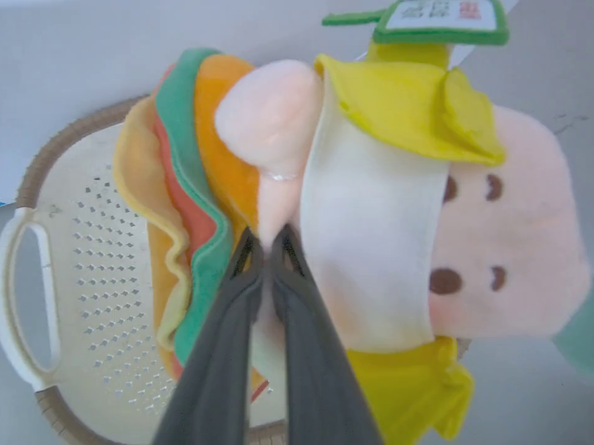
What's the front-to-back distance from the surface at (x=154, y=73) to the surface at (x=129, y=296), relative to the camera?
Just about 2.2 inches.

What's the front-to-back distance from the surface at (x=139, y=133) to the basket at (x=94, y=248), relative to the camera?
Just about 5.0 inches.

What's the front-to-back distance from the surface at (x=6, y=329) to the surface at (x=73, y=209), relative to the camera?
Just about 3.1 inches.

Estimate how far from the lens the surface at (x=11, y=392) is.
Close to 12.2 inches.

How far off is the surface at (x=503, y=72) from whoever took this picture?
Roughly 17.2 inches.

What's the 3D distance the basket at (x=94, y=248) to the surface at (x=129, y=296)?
Roughly 2.1 inches.

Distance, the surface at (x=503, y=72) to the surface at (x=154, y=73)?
My estimate is 18.7 inches.

